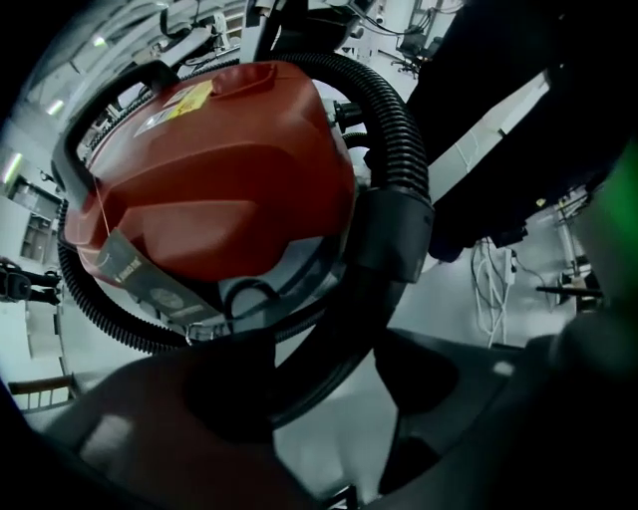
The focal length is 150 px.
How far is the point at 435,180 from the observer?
1.748ft

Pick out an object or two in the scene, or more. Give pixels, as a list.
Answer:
- hose [398,119]

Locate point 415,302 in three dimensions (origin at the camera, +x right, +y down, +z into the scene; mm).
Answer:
(295, 158, 436)

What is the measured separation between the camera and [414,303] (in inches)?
17.15

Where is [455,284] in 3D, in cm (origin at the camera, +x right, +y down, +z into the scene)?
(49.6, 11.6, 46.2)

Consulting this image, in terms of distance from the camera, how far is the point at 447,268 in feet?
1.560

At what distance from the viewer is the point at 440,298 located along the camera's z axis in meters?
0.447

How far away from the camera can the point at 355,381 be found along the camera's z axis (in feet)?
1.217

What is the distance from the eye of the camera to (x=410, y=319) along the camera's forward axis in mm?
421

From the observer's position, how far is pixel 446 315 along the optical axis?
432 mm

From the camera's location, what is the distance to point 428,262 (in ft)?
1.494
